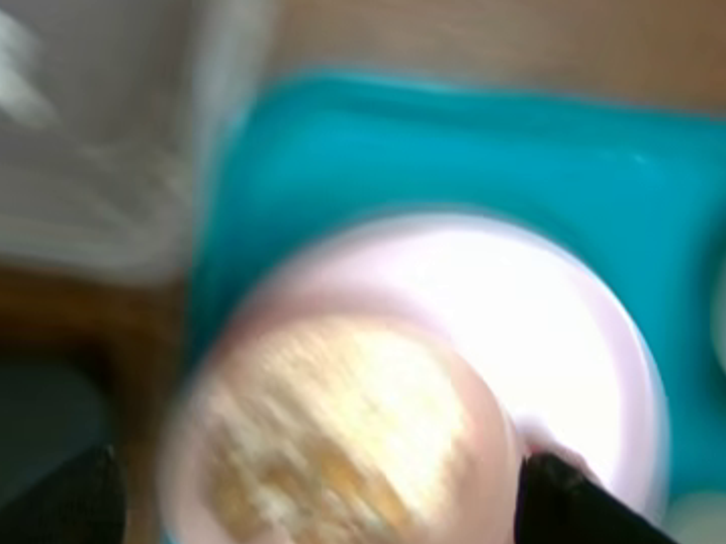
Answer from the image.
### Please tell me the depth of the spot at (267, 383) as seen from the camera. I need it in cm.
24.5 centimeters

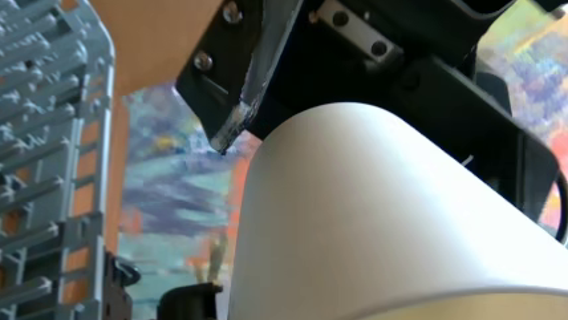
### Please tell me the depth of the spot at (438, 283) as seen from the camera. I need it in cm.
7.1 centimeters

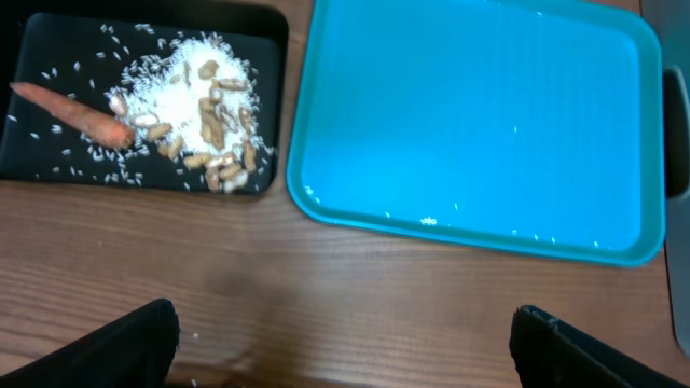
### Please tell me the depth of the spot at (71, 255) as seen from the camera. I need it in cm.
31.7 centimeters

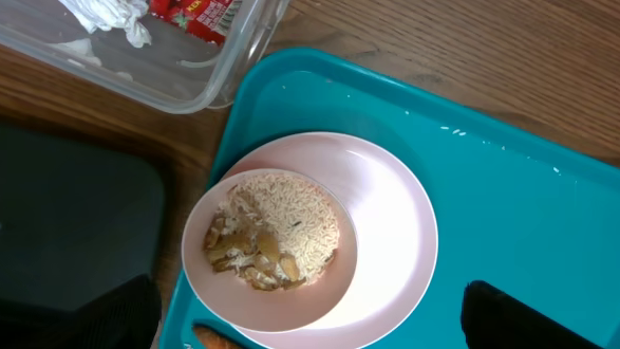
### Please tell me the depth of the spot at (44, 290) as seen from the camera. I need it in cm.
28.0 centimeters

